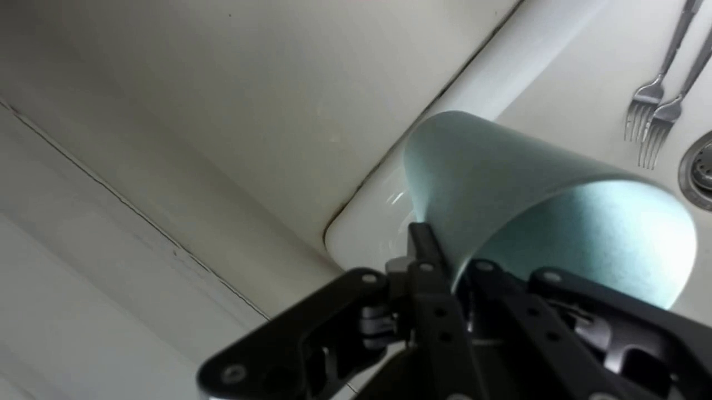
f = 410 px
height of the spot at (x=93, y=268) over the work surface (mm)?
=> 151 millimeters
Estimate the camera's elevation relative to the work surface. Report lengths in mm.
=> 349 millimeters
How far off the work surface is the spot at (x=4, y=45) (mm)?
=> 35 millimeters
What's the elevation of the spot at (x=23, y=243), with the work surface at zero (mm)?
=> 169 millimeters
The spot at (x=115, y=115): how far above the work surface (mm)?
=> 31 millimeters
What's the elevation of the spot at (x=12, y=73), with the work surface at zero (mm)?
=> 59 millimeters
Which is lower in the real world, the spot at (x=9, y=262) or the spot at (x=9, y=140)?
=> the spot at (x=9, y=140)
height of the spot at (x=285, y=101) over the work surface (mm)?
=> 0 millimeters
